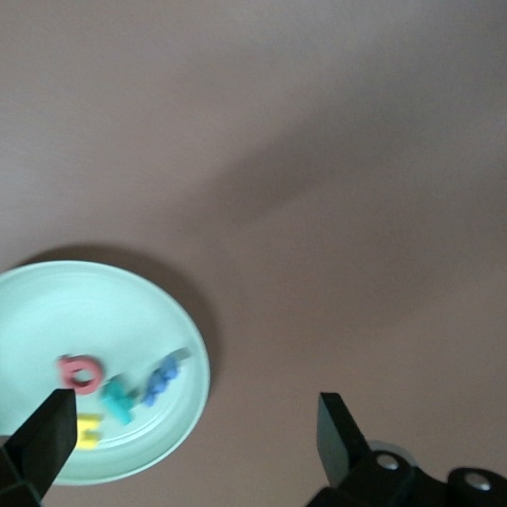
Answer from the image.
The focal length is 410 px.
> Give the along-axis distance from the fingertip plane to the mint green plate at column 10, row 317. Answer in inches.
5.8
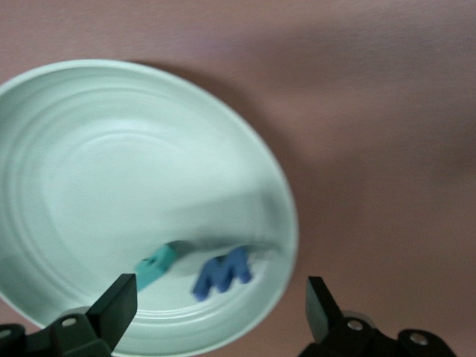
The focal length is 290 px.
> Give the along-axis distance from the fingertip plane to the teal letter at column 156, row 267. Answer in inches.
0.6
